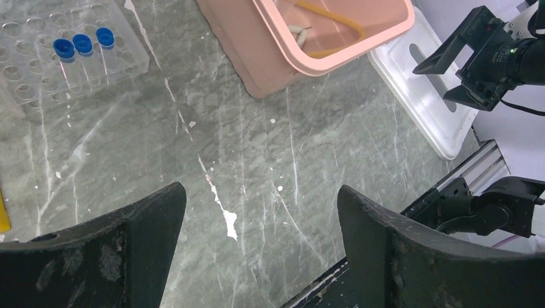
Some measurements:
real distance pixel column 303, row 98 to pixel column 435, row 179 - 12 inches
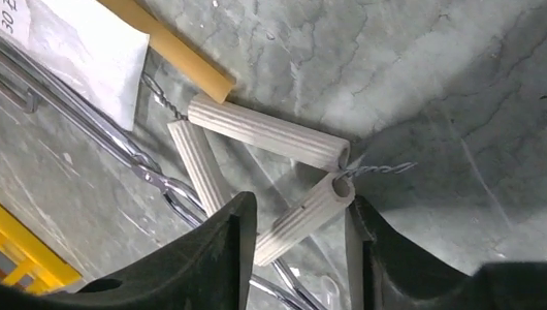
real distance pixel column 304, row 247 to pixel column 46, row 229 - 11 inches
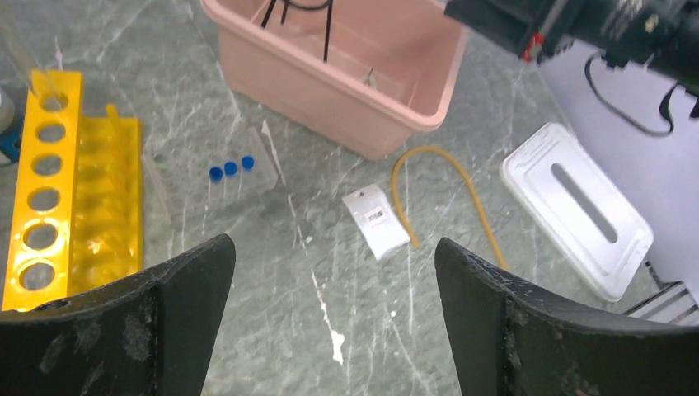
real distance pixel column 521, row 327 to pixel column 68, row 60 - 22 inches
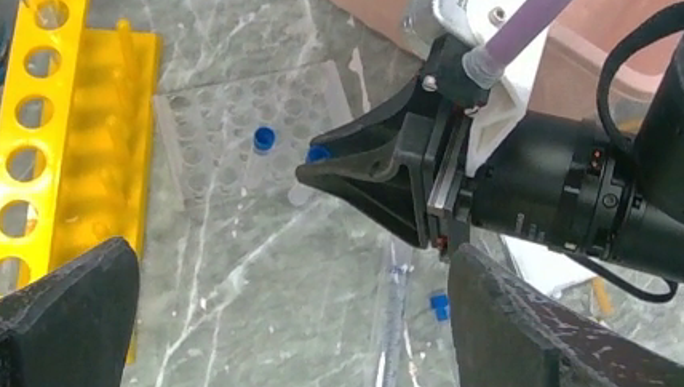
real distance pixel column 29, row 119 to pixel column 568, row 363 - 15 inches
